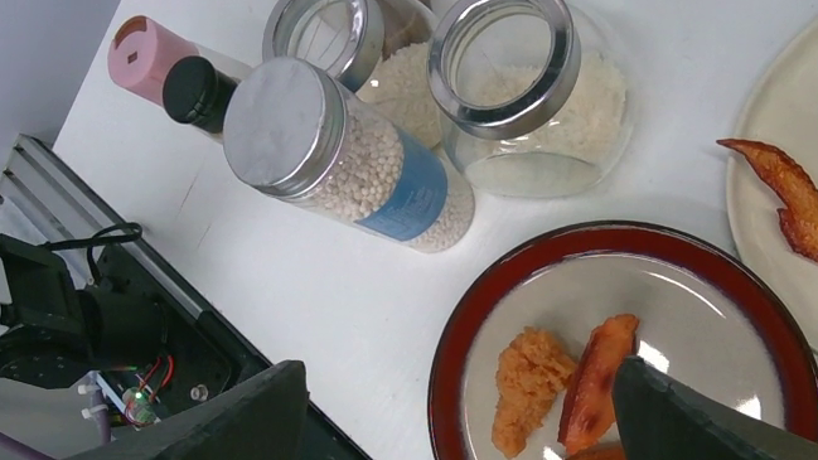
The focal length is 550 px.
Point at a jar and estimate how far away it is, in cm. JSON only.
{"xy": [320, 153], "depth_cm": 21.9}
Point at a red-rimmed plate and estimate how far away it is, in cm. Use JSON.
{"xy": [595, 270], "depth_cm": 30.5}
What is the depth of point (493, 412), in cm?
32.5
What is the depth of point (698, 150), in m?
0.298
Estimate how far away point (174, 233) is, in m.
0.464
